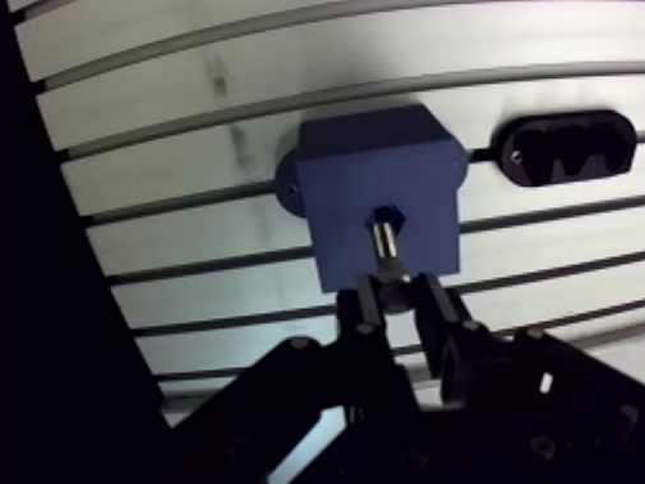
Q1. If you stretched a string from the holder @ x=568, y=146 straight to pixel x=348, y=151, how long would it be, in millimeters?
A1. Looks like 148 millimeters.

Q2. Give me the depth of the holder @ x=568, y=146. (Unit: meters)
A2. Roughly 0.274 meters from the viewpoint.

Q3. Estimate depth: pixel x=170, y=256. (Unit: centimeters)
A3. About 33.1 centimeters from the camera.

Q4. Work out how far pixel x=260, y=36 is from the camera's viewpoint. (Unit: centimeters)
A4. 26.1 centimeters from the camera.

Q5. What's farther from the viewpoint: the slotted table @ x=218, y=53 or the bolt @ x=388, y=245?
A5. The slotted table is more distant.

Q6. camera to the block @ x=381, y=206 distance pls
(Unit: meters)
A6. It's 0.236 meters away.

